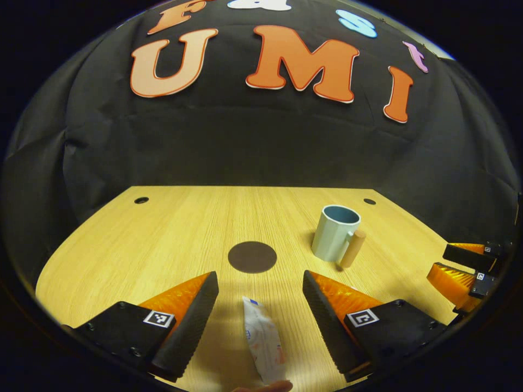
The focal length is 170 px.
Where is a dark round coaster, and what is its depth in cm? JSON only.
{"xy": [253, 257], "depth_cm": 31.9}
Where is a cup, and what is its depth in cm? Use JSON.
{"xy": [335, 233], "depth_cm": 27.6}
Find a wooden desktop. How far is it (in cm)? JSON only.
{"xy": [172, 234], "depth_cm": 36.2}
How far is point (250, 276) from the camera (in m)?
0.271
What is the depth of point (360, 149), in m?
0.638
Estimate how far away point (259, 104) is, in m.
0.496
